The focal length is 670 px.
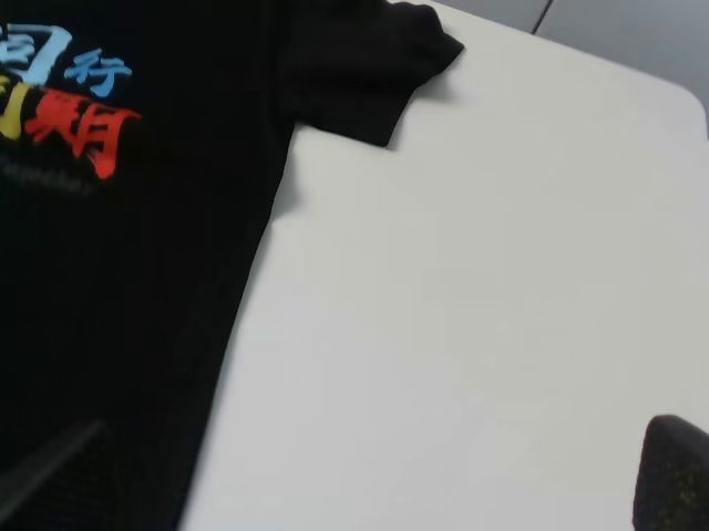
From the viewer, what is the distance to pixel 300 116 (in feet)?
1.64

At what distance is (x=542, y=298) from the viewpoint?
475 mm

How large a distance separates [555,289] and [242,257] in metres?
0.22

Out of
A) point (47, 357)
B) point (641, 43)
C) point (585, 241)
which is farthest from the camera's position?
point (641, 43)

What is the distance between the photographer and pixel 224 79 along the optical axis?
49.6 cm

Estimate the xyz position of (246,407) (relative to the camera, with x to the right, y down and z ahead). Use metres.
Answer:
(-0.063, 0.080, 0.385)

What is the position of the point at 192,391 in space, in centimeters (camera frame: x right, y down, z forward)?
(-9.2, 6.9, 37.7)

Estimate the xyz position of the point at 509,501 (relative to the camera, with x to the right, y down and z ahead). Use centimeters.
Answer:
(9.0, 13.9, 40.2)

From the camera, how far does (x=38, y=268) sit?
1.280 ft

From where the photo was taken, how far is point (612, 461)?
43.1 centimetres

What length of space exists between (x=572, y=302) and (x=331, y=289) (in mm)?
175

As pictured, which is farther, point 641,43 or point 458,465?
point 641,43

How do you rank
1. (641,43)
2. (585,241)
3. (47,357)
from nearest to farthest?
1. (47,357)
2. (585,241)
3. (641,43)

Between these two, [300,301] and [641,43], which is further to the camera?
[641,43]

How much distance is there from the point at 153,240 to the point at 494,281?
22.9cm

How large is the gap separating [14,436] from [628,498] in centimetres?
35.5

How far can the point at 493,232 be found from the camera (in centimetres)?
49.1

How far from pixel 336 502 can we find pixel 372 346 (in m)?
0.10

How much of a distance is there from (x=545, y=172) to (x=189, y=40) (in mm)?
289

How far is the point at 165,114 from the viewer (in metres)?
0.47

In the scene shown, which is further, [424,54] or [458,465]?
[424,54]

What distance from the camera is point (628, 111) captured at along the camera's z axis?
594 mm

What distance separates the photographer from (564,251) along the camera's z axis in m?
0.50
